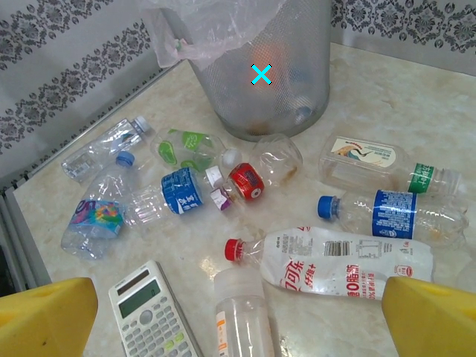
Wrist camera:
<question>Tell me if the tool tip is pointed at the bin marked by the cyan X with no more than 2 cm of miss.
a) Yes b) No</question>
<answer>b) No</answer>
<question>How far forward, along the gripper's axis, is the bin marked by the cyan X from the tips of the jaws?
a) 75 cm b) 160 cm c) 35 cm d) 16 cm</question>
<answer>c) 35 cm</answer>
